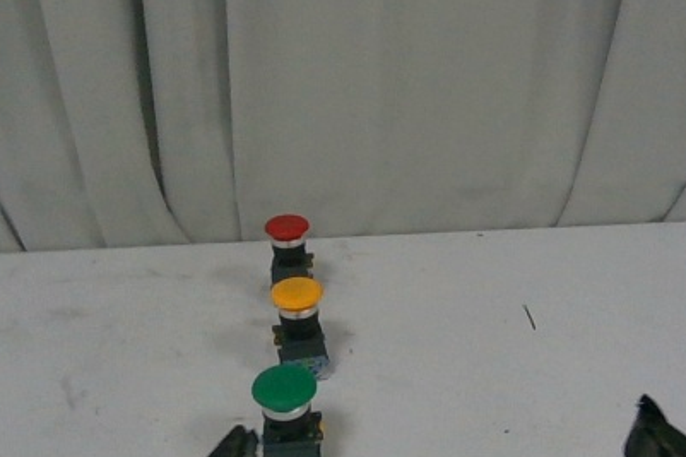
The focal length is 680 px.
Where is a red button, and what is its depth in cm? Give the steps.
Pixel: (289, 226)
Edges: (266, 227), (308, 227)
Size in pixels = 308 - 266 = 42 px
Physical size ~ 3.6 cm
Distance = focal length * physical size / size in pixels = 680 * 3.6 / 42 = 58.3 cm
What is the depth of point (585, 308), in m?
0.597
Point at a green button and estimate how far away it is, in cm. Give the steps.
Pixel: (284, 389)
Edges: (252, 388), (315, 388)
Size in pixels = 315 - 252 = 63 px
Physical size ~ 3.7 cm
Distance = focal length * physical size / size in pixels = 680 * 3.7 / 63 = 39.9 cm
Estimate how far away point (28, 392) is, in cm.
51.7
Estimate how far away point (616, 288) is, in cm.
62.3
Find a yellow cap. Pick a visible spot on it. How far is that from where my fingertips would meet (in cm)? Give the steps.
Where the fingertips would meet: pixel (410, 431), depth ~ 10.0 cm
Yellow cap: pixel (296, 295), depth ~ 48.6 cm
Ahead = object depth - fingertip depth = 48.6 - 10.0 = 38.6 cm
Right of the fingertips ~ -5.1 cm
Down from the fingertips ~ -1.1 cm
Straight-line distance = sqrt(ahead**2 + right**2 + down**2) = sqrt(38.6**2 + (-5.1)**2 + (-1.1)**2) = 39.0 cm
